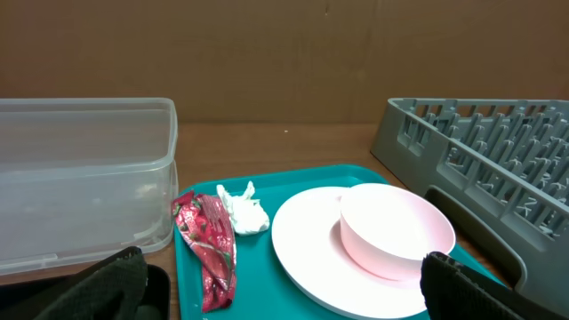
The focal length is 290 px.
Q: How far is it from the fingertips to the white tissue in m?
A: 0.233
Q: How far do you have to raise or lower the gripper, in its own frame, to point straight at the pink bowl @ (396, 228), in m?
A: down: 0.162
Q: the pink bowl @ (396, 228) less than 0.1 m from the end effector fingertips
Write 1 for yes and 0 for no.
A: 0
